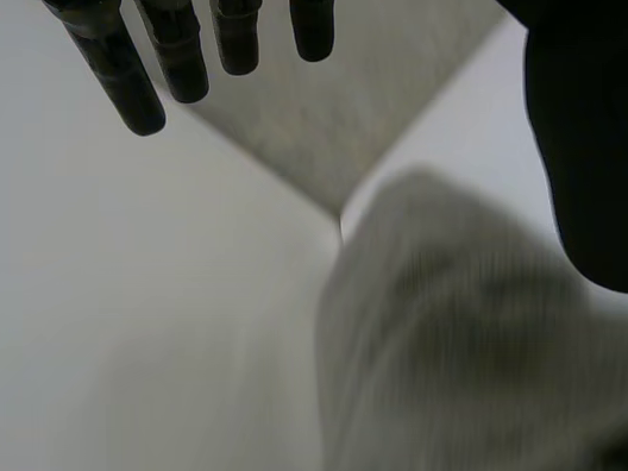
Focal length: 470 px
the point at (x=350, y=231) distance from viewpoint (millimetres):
571
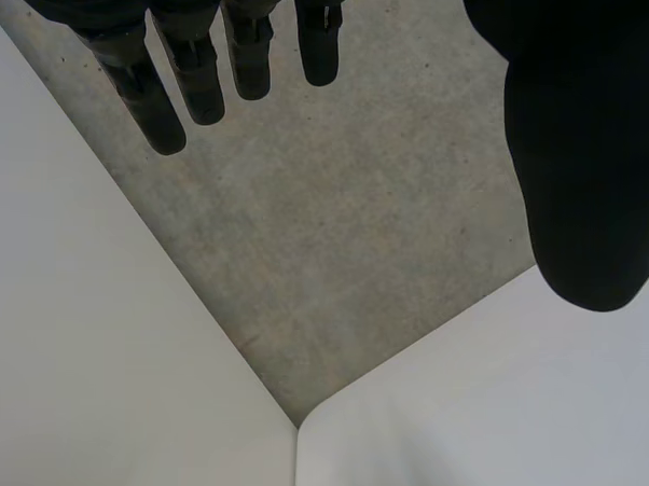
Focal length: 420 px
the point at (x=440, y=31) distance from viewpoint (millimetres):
602
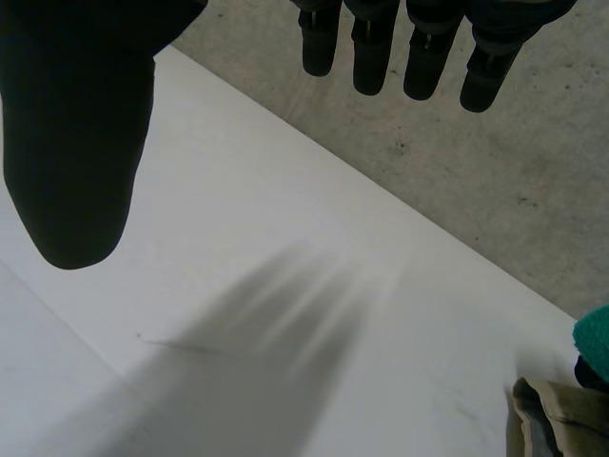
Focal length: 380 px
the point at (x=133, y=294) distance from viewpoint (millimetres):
226
